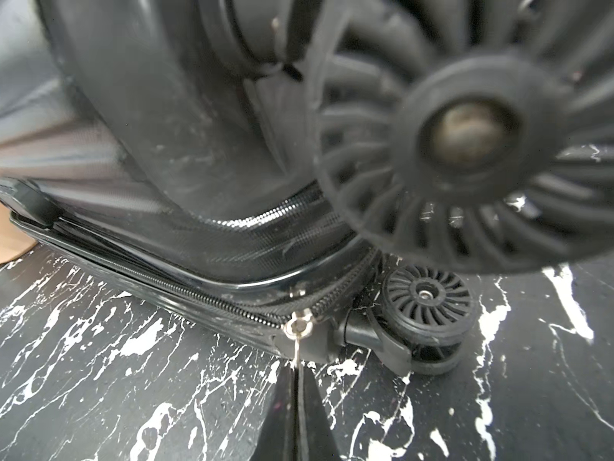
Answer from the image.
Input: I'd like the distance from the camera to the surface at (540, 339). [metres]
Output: 0.161 metres
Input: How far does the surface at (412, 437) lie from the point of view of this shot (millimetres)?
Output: 146 millimetres
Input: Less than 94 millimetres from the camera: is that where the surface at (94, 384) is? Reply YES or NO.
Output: NO
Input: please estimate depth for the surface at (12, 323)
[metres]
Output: 0.301 metres
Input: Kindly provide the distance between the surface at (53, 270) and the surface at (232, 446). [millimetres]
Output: 371 millimetres
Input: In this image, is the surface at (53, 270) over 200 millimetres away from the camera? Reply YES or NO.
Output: YES
